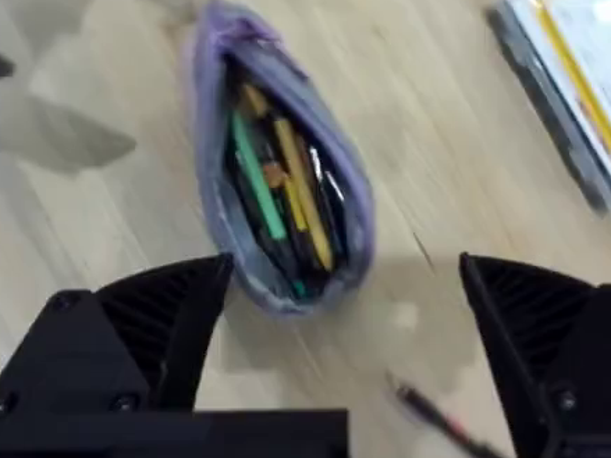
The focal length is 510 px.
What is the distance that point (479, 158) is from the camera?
1.296 ft

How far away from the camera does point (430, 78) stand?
39.6 cm

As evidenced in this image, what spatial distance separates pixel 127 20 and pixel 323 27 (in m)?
0.148

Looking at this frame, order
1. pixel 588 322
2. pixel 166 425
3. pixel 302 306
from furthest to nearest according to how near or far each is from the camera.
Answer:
pixel 302 306 → pixel 588 322 → pixel 166 425

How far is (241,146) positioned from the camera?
0.348 meters

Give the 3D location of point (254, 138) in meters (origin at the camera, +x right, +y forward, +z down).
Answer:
(-0.035, 0.354, -0.063)

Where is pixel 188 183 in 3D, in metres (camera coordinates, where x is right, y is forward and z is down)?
(-0.087, 0.389, -0.035)

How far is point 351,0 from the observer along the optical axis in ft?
1.300

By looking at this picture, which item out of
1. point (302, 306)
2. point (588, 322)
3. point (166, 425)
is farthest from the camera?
point (302, 306)

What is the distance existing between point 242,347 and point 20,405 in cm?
27.8

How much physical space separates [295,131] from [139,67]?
13.6 cm

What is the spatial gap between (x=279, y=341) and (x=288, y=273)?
0.064 metres

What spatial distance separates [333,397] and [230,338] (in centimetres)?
8.9

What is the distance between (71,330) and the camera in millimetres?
135

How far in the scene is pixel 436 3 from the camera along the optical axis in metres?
0.398

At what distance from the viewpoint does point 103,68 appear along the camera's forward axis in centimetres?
39.0

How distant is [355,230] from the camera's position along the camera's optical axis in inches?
11.71

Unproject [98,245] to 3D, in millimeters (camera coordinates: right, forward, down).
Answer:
(-152, 387, 12)

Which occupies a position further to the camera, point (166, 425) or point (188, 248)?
point (188, 248)

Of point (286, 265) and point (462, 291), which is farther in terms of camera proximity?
point (462, 291)

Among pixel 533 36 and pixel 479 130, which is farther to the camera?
pixel 479 130

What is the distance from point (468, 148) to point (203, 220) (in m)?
0.213

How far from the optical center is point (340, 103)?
15.50 inches
